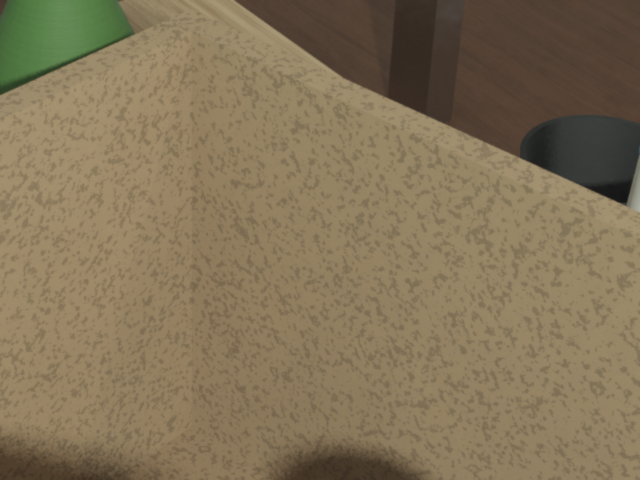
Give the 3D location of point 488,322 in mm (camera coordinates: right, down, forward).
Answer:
(64, 32, 581)

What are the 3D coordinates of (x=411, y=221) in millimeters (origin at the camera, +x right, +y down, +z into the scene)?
(35, -7, 585)

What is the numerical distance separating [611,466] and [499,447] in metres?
0.05

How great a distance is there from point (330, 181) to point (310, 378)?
106 mm

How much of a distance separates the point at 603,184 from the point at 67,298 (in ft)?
1.09

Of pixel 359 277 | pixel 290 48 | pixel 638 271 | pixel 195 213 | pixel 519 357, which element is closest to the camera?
pixel 638 271

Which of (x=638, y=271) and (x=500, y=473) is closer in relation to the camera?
(x=638, y=271)

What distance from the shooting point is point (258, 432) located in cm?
71.3

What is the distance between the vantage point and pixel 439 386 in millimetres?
615

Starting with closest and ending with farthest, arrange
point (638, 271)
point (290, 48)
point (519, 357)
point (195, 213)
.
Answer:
point (638, 271) → point (519, 357) → point (195, 213) → point (290, 48)

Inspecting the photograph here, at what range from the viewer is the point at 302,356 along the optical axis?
0.67m

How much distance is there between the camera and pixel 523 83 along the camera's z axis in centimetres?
241.5

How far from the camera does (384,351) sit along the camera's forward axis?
0.63 meters

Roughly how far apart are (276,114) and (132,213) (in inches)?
3.15

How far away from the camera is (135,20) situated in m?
1.10

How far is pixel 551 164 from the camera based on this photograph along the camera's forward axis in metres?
0.82

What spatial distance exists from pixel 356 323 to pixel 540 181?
0.406 feet

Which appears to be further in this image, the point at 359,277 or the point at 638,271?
the point at 359,277

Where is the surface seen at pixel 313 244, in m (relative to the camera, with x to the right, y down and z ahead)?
(-0.003, 0.002, 0.630)

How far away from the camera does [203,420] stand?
74.0 cm

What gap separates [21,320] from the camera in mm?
615

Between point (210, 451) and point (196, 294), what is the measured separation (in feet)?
0.28
